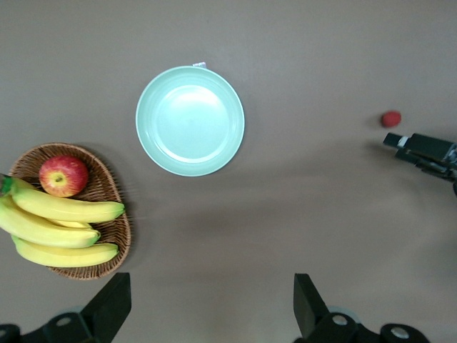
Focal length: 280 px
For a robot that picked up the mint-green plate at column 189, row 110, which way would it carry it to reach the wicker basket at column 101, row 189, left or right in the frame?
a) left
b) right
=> a
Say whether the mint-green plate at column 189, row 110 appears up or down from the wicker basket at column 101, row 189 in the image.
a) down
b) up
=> b
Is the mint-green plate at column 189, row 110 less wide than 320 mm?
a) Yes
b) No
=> a
